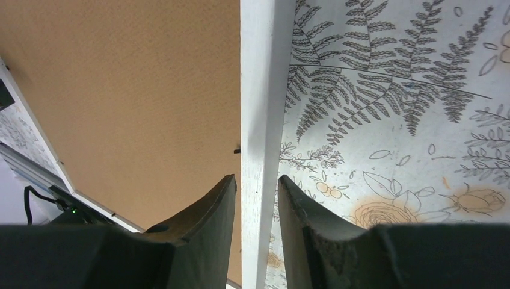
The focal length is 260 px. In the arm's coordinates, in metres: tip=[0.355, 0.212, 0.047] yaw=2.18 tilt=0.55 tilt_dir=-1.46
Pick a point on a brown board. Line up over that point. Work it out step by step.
Brown board: pixel (124, 65)
Where the gripper would land: (286, 141)
Offset right in the image ≈ -0.125 m
Offset up in the image ≈ 0.040 m
Image right, in the arm's axes = (cos(yaw), sin(yaw)) = (cos(2.18), sin(2.18)) = (-0.572, 0.820)
Image up, in the arm's axes = (-sin(yaw), cos(yaw)) = (-0.820, -0.572)
Move = offset right × image right + offset up × image up = -0.125 × (-0.572, 0.820) + 0.040 × (-0.820, -0.572) = (0.039, -0.125) m
Target = tip + move = (0.355, 0.212) + (0.039, -0.125) = (0.394, 0.087) m
Length of the move = √(0.039² + (-0.125)²) = 0.131 m
Lined up before the move (within 0.02 m)? 0.131 ≥ 0.02, so no
